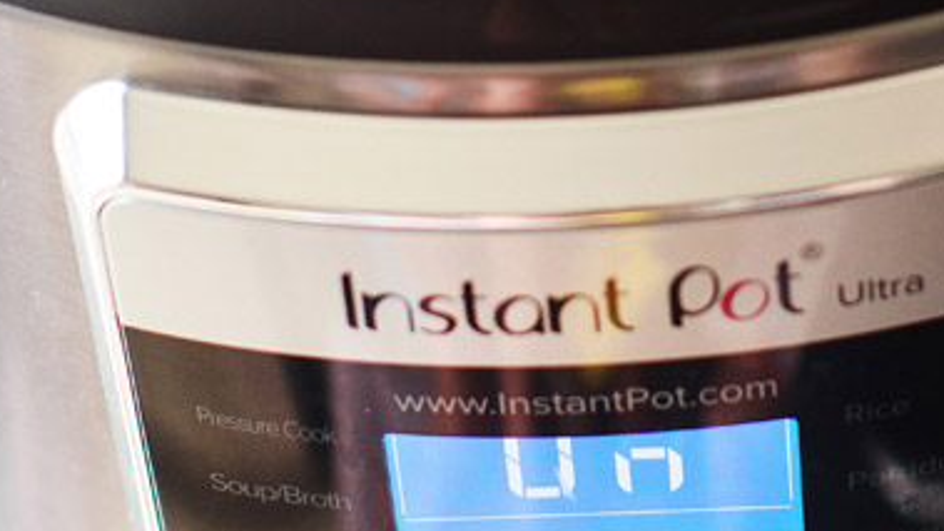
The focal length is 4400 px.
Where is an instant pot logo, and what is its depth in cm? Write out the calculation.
Position in the image: (576, 302)
Edge pixels: (344, 315), (798, 297)
Apparent size = √((798 − 344)² + (315 − 297)²) = 454 px
Real size ≈ 4.9 cm
Distance = focal length × real size / apparent size = 4400 × 4.9 / 454 = 47.5 cm
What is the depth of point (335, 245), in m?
0.475
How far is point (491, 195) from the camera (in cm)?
46.9
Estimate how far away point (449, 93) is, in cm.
46.4
